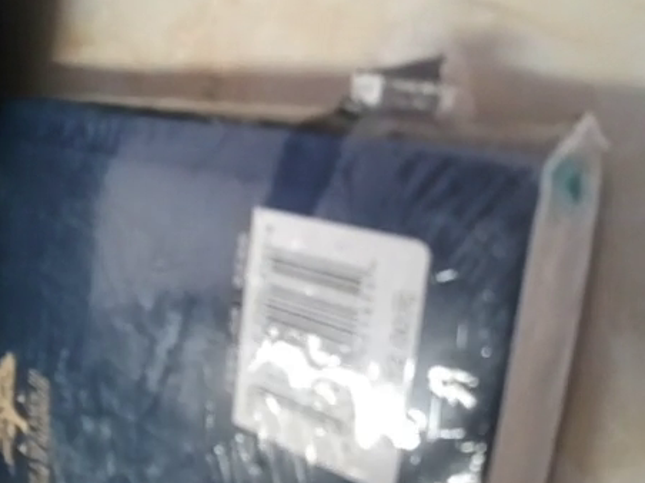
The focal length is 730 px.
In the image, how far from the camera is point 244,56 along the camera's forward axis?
5.49 inches

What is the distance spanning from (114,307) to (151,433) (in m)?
0.026

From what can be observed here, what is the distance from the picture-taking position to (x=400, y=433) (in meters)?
0.093

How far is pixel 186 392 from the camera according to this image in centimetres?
12.3

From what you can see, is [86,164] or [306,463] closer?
[306,463]

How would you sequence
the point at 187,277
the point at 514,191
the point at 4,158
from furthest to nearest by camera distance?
the point at 4,158 > the point at 187,277 > the point at 514,191

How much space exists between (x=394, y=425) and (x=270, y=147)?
0.147 feet

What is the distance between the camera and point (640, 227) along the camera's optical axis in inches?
3.67

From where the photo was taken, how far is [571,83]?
98 millimetres

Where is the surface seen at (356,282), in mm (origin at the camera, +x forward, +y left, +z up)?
(98, -5, -6)

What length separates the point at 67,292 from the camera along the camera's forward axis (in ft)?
0.494

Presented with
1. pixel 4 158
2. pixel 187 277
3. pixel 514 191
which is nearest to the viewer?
pixel 514 191

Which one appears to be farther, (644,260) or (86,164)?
(86,164)

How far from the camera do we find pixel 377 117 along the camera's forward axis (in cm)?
10.3

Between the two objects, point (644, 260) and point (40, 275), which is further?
point (40, 275)

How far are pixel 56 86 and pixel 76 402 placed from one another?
88mm

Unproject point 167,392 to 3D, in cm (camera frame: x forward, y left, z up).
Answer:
(12.7, 2.8, -2.7)

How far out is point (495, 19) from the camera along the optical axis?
0.105m

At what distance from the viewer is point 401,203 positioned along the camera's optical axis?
93 millimetres

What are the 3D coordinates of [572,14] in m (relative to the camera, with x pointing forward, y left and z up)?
(0.098, -0.035, 0.032)

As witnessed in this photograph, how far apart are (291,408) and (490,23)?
2.54 inches

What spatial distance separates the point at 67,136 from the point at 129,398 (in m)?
0.057

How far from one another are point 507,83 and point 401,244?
0.031 meters
